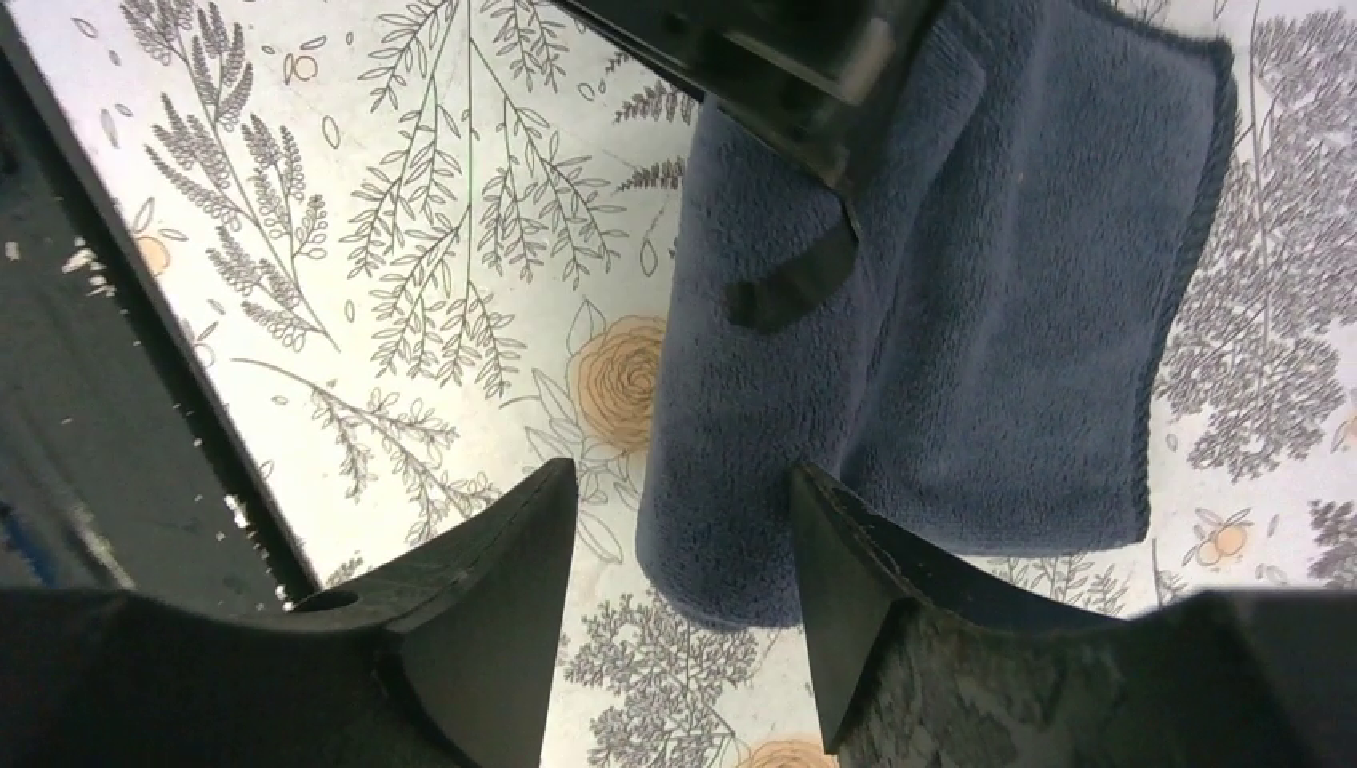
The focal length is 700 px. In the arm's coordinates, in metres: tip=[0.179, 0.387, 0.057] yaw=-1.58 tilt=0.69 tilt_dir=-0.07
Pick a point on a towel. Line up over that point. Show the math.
Towel: at (954, 384)
Going straight down, the gripper lands at: (680, 468)
Gap right in the image ≈ 0.075 m
Gap up in the image ≈ 0.011 m
Image right, in the arm's axes = (cos(yaw), sin(yaw)) = (cos(-1.58), sin(-1.58)) = (-0.009, -1.000)
Image up, in the arm's axes = (-sin(yaw), cos(yaw)) = (1.000, -0.009)
Move = gap right × image right + gap up × image up = 0.075 × (-0.009, -1.000) + 0.011 × (1.000, -0.009) = (0.010, -0.075) m
Goal = tip + move = (0.179, 0.387) + (0.010, -0.075) = (0.189, 0.312) m
Distance to move = √(0.010² + (-0.075)²) = 0.076 m
Lined up to begin with (within 0.02 m)? 0.076 ≥ 0.02, so no
